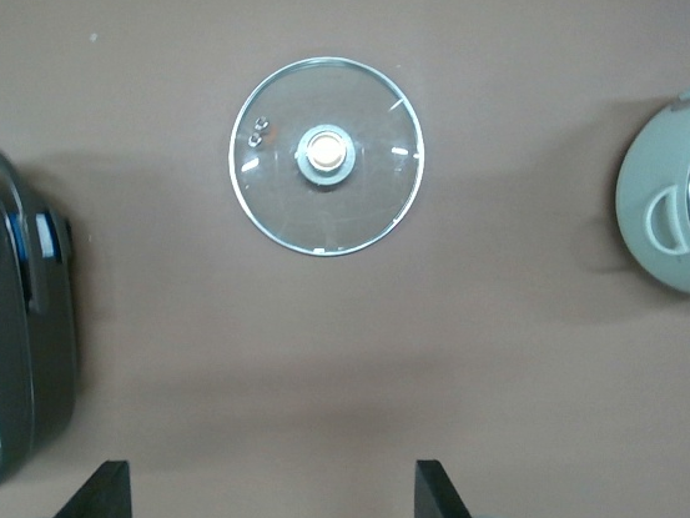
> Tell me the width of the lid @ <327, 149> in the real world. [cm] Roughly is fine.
24 centimetres
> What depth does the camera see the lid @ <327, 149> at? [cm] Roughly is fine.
57 centimetres
